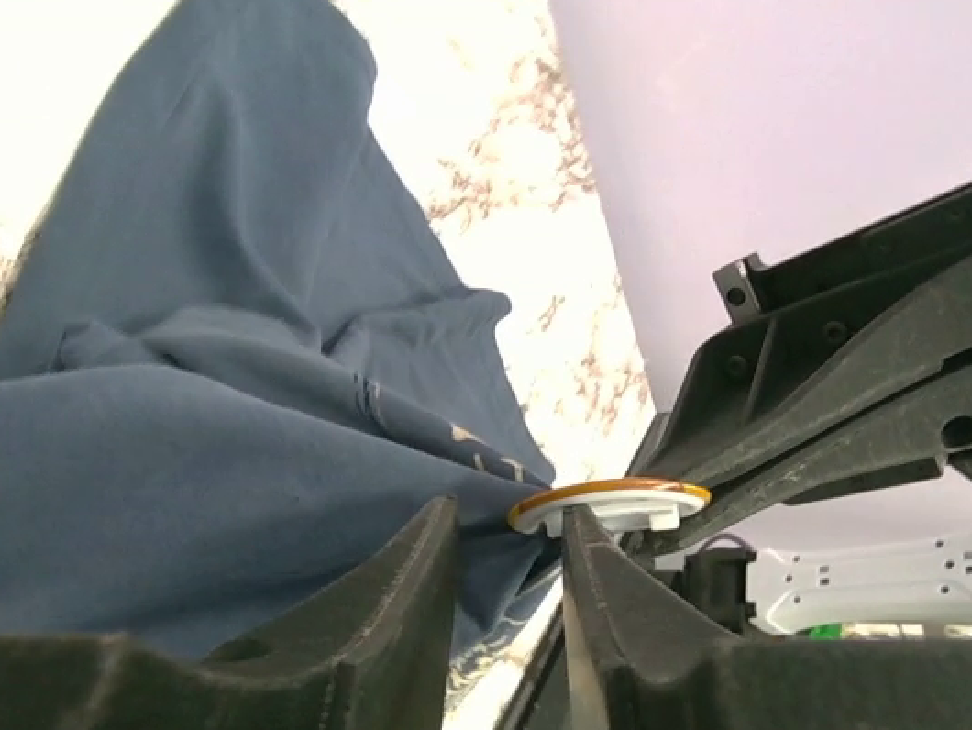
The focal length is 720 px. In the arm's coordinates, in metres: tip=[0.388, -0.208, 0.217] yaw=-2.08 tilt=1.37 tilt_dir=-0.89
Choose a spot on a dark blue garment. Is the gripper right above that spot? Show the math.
Dark blue garment: pixel (140, 417)
Going straight down, the gripper lands at: (302, 528)
Gap right in the picture ≈ -0.026 m
Gap up in the picture ≈ 0.027 m
Picture right, in the arm's axes = (cos(yaw), sin(yaw)) = (cos(-2.08), sin(-2.08)) = (-0.487, -0.873)
Picture up, in the arm's axes = (-sin(yaw), cos(yaw)) = (0.873, -0.487)
Move = gap right * picture right + gap up * picture up = -0.026 * (-0.487, -0.873) + 0.027 * (0.873, -0.487) = (0.036, 0.010) m
New position = tip + move = (0.388, -0.208) + (0.036, 0.010) = (0.424, -0.198) m
Length of the move = sqrt(0.036^2 + 0.010^2) = 0.037 m
Lined up (within 0.02 m)? 0.037 >= 0.02, so no
